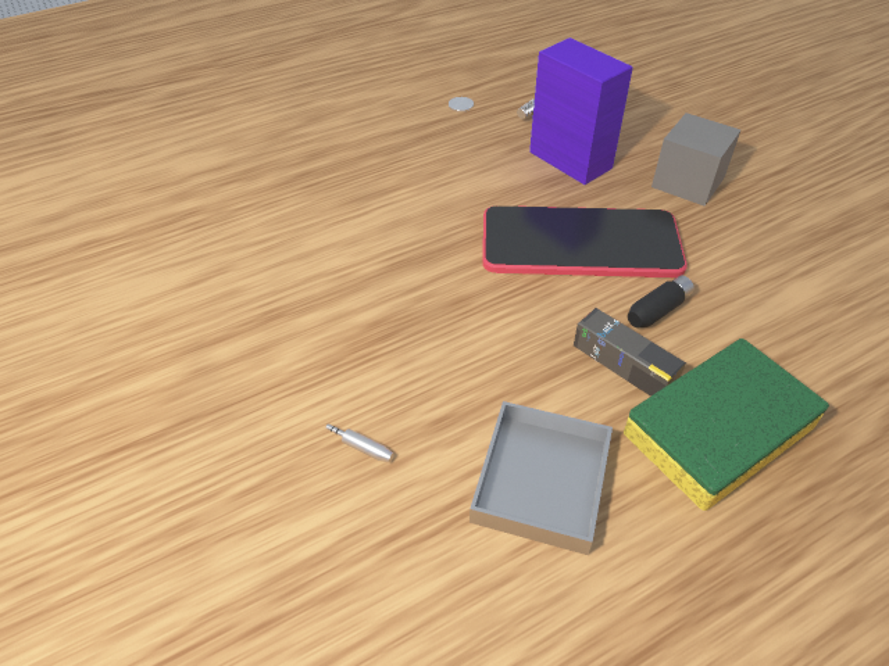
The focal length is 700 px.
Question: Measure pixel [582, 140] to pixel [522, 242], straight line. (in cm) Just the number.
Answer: 10.4

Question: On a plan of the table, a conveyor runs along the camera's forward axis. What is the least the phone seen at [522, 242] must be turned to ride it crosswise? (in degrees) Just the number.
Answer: 3

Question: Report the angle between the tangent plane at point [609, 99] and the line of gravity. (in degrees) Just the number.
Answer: 0

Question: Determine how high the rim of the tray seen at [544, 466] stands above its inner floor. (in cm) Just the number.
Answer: 1.4

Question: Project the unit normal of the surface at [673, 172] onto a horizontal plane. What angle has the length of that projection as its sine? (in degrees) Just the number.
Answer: 90

